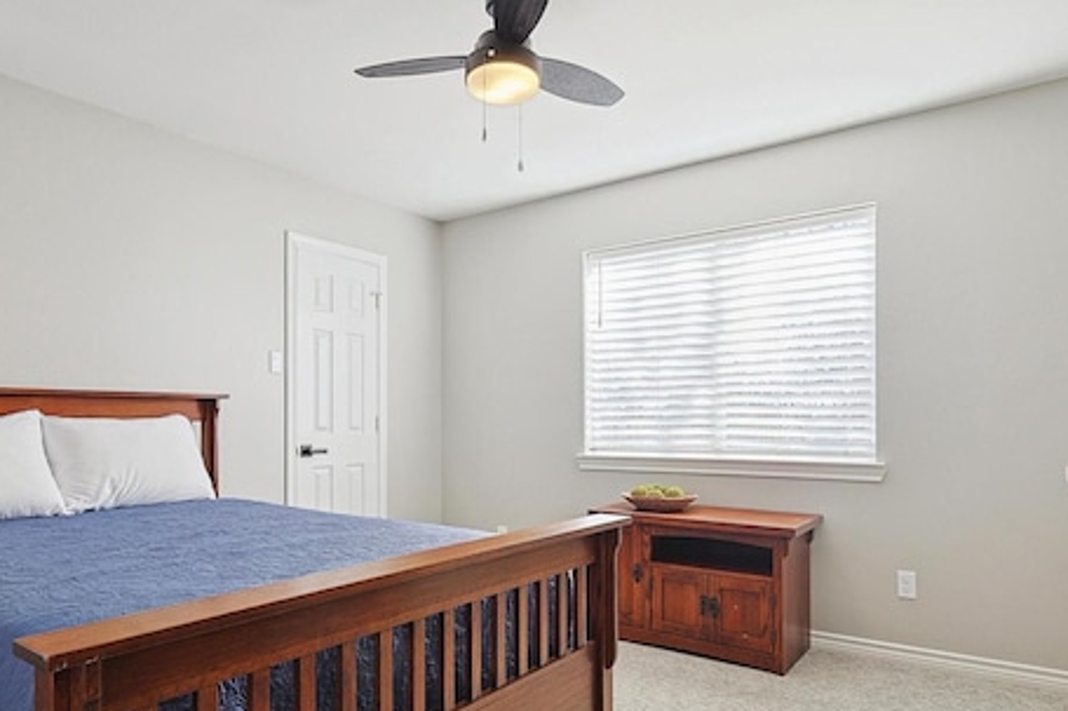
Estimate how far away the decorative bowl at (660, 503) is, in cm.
356.8
